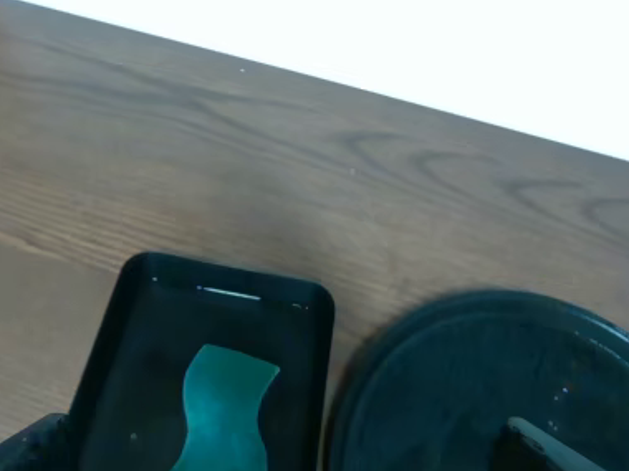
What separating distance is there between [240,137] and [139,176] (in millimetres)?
123

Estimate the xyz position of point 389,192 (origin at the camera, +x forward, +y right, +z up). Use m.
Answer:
(0.605, 0.082, 0.047)

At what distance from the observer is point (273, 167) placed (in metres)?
0.601

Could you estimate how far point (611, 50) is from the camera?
586mm

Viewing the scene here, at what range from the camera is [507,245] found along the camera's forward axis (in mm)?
587

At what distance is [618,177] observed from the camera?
26.46 inches

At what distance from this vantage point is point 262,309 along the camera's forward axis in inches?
19.54

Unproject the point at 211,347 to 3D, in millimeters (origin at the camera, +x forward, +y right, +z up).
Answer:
(436, -86, -93)

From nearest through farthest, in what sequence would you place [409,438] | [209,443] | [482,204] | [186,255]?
[209,443] → [409,438] → [186,255] → [482,204]

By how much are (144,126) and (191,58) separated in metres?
0.131

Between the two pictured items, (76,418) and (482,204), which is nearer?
(76,418)

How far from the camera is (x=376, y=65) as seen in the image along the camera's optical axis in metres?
0.658

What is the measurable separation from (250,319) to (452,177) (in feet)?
0.974

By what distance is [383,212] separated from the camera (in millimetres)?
587

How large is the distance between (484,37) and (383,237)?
247 mm

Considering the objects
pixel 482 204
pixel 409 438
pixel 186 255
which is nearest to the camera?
pixel 409 438

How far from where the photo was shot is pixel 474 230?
0.591m

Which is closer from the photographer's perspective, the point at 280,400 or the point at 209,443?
the point at 209,443

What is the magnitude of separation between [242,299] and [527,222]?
33.1 centimetres

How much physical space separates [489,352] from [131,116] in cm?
46.1

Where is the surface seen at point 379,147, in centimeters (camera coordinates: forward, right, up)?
(64.1, 7.6, 10.2)

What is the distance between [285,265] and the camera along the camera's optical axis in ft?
1.740

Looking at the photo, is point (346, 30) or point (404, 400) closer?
point (404, 400)
